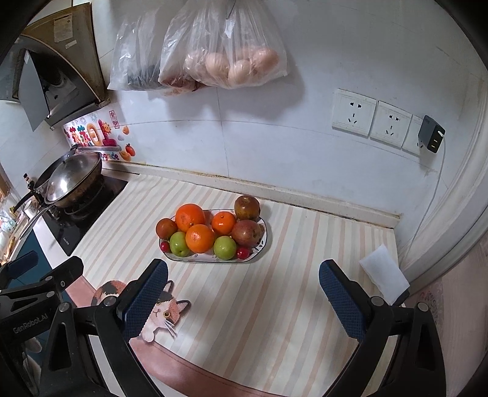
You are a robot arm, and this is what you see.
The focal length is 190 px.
The true width of the green apple at <224, 245> is 4.9 cm.
The photo places the green apple at <224, 245> at a depth of 39.2 cm.
The actual distance between the fruit plate at <209, 256> and the green apple at <224, 245> is close to 6.7 cm.
